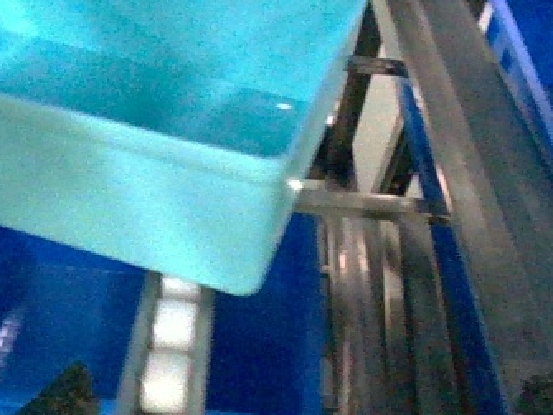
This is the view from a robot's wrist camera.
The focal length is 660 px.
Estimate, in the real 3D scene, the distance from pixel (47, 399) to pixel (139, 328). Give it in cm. 28.7 centimetres
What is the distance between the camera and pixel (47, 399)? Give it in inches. 3.4 inches
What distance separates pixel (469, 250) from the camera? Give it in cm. 45.2 centimetres
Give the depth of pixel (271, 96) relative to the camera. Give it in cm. 55.5 centimetres
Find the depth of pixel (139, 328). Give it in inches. 14.4 inches
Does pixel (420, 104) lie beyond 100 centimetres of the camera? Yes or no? no
